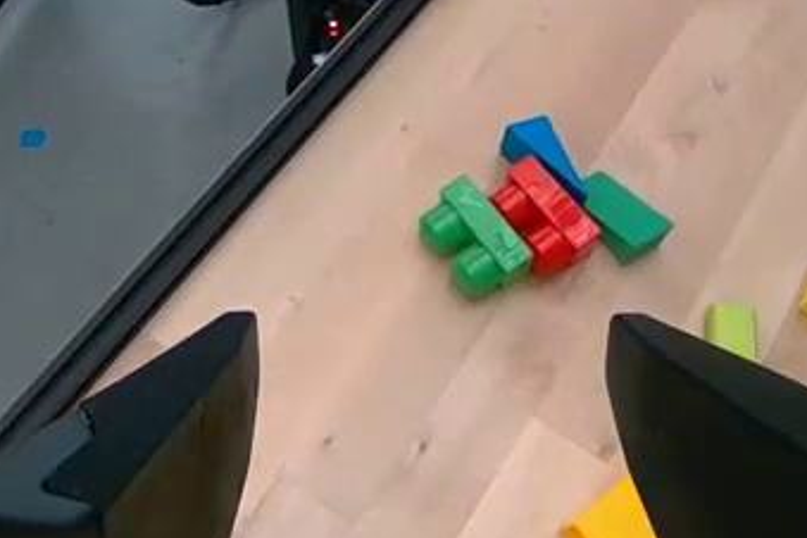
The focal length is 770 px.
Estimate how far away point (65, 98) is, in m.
1.496
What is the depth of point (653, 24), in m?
0.543
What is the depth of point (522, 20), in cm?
54.2
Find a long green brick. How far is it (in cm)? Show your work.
Position in the image: (634, 227)
Edges: (586, 183), (652, 248)
Size in the image = √((652 − 586)² + (248 − 183)²) = 93 px
Real size ≈ 5.4 cm
Depth = focal length × real size ÷ size in the image = 770 × 5.4 ÷ 93 = 44.7 cm
